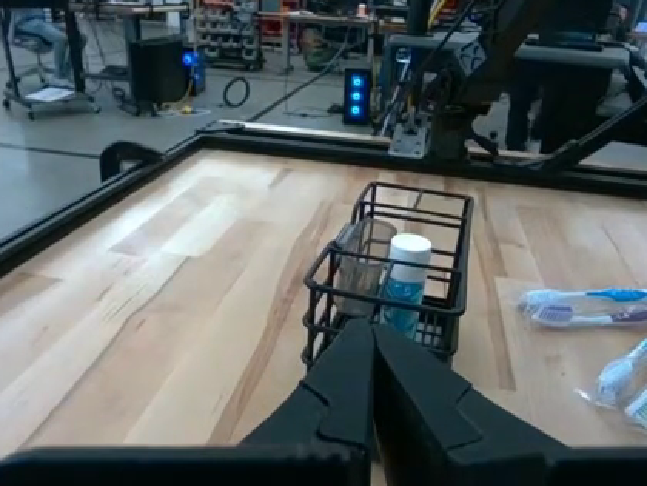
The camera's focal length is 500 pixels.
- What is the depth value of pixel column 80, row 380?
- ~31.0 centimetres
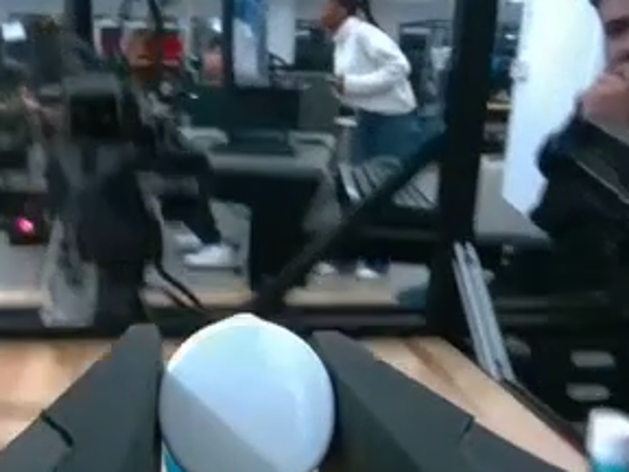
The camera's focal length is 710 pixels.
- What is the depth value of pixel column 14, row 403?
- ~61.1 centimetres
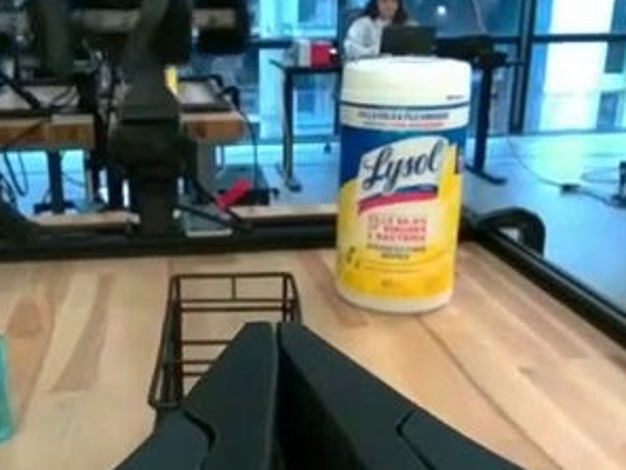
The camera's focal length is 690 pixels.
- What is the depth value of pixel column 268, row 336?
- ~9.9 centimetres
